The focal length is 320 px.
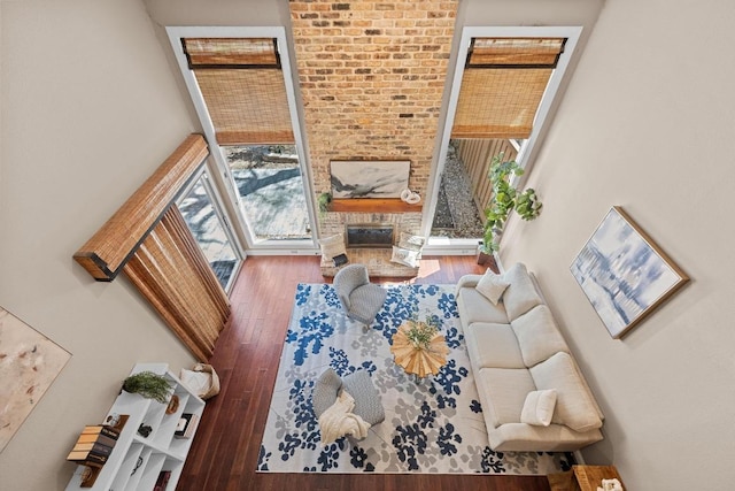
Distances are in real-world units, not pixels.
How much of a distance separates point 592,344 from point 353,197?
3377 millimetres

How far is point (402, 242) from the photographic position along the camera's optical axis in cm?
532

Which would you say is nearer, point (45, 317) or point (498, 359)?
point (45, 317)

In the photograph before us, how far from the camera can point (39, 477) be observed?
2.11 metres

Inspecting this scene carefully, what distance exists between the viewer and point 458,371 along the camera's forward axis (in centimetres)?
413

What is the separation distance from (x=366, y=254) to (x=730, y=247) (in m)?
4.16

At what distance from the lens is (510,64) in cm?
365

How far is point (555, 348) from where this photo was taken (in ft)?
11.4

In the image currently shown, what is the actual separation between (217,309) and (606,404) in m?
4.61

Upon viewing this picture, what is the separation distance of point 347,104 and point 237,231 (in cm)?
279

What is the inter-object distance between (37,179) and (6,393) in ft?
4.34

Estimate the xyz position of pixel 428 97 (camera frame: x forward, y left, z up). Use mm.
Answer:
(3826, -729, 1759)

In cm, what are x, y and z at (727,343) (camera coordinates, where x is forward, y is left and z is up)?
(203, -226, -61)

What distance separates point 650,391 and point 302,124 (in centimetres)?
441

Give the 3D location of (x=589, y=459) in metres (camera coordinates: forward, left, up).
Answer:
(3.29, -2.27, -2.18)

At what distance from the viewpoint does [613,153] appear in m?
3.05

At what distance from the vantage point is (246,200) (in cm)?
613

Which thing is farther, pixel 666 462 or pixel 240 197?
pixel 240 197

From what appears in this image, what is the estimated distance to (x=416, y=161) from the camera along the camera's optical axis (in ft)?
14.5

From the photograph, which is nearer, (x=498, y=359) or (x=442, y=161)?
(x=498, y=359)

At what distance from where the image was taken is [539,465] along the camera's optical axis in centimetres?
344

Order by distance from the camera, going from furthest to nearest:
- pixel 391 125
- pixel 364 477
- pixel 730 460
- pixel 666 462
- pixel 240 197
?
pixel 240 197
pixel 391 125
pixel 364 477
pixel 666 462
pixel 730 460

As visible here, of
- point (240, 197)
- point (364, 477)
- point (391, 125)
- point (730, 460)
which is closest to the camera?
point (730, 460)
